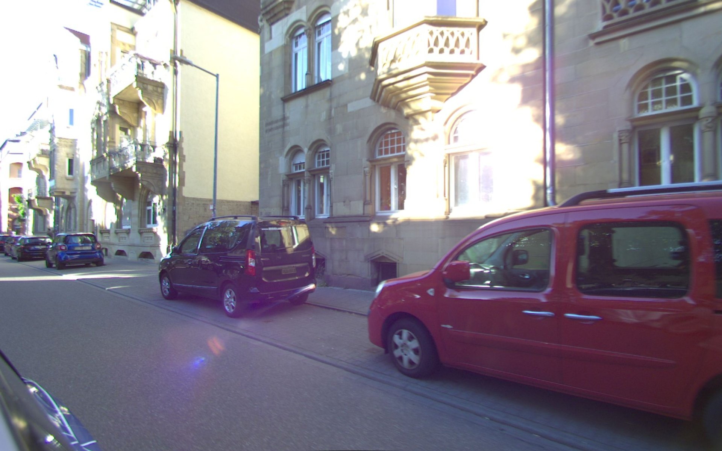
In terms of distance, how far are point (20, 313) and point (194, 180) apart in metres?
10.7

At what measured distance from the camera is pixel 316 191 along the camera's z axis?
10641mm

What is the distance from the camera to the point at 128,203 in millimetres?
20444

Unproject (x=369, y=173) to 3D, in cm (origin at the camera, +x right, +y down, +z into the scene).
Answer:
(34, -119, 910)

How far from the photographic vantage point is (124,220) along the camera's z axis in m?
20.8

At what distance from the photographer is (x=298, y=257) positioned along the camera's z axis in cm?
704

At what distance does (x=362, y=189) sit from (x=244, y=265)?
374cm

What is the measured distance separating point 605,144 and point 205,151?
1604 centimetres

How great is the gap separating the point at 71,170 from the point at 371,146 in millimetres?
30184

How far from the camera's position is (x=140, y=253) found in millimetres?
18170

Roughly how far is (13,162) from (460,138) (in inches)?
2785

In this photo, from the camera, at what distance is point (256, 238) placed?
655 cm

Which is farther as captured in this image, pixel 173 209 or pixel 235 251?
pixel 173 209

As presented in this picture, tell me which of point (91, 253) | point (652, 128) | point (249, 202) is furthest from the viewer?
point (249, 202)

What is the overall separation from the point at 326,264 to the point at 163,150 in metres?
11.5

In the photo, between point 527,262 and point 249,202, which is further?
point 249,202

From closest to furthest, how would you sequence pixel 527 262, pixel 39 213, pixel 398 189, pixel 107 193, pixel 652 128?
pixel 527 262, pixel 652 128, pixel 398 189, pixel 107 193, pixel 39 213

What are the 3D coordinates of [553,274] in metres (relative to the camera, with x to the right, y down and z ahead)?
(1.70, 0.42, 3.23)

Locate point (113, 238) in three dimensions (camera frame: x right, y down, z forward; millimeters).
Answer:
(-13664, 760, 21184)

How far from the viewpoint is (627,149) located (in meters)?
5.86

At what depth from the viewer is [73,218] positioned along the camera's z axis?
91.9 feet

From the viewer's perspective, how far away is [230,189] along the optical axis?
18488 mm

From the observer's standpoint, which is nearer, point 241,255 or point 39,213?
point 241,255
